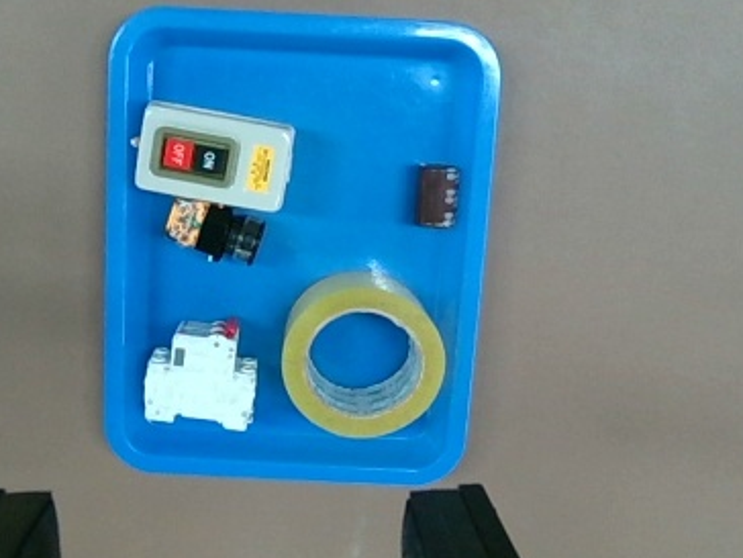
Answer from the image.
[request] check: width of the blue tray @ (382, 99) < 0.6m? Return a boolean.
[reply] true
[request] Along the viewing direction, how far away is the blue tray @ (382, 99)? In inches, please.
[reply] 22.2in
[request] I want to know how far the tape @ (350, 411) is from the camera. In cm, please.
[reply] 56.4cm
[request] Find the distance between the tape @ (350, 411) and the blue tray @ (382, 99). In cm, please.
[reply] 22.3cm
